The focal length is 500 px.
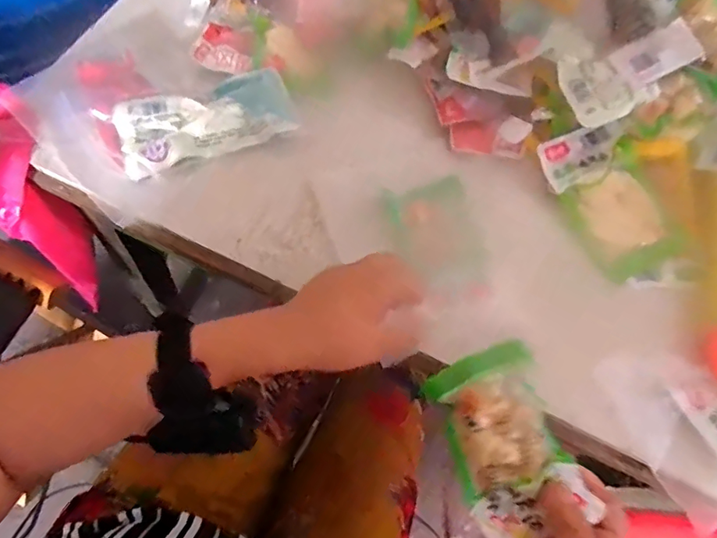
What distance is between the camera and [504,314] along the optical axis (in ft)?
1.387

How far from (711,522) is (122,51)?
2.068 feet

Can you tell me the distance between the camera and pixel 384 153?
1.574 feet

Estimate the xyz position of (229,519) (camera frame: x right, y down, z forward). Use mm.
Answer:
(-119, 228, 446)

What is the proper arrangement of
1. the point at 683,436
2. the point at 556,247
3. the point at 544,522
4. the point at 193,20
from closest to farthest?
the point at 544,522, the point at 683,436, the point at 556,247, the point at 193,20

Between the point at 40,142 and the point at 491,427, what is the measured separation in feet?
1.465

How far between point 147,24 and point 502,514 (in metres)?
0.556

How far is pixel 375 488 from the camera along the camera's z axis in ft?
1.556

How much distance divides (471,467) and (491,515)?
0.032 m

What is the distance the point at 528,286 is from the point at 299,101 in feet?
0.900

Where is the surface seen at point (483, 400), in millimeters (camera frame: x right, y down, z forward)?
(80, 87, 338)

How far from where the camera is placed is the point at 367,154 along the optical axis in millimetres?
476

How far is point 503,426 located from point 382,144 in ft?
0.904

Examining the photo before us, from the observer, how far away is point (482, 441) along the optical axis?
33.7 cm

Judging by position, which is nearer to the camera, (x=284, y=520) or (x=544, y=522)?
(x=544, y=522)

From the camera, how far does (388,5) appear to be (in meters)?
0.504

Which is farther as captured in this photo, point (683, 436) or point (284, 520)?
point (284, 520)

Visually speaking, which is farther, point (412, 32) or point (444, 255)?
point (412, 32)

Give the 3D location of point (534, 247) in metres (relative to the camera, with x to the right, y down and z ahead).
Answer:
(0.154, -0.019, 0.465)

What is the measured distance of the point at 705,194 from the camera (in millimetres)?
480

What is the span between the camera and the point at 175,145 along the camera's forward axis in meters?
0.447

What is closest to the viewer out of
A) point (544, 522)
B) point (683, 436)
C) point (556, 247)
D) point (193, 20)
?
point (544, 522)

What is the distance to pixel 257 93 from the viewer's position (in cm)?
48.1
